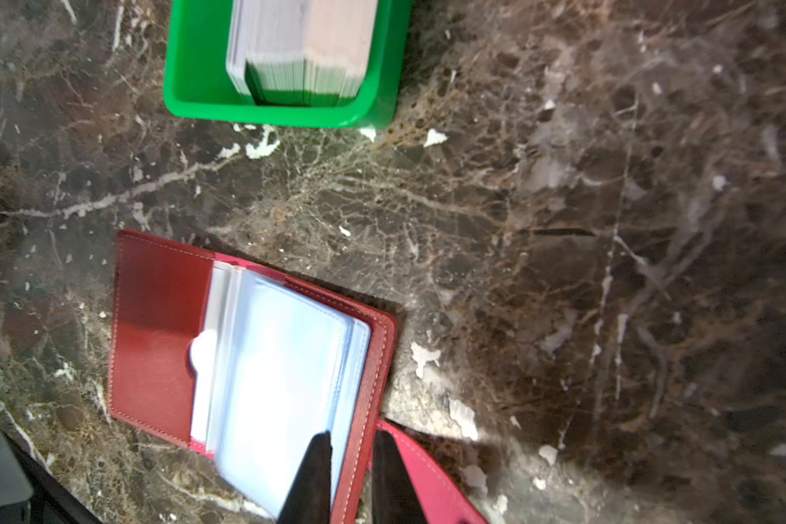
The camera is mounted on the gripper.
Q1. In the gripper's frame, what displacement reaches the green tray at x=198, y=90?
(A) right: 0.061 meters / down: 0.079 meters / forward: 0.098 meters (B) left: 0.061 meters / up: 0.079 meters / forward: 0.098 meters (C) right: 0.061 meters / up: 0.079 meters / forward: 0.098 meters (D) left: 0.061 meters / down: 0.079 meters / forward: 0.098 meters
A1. B

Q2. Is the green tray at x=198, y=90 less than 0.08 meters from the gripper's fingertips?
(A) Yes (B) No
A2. B

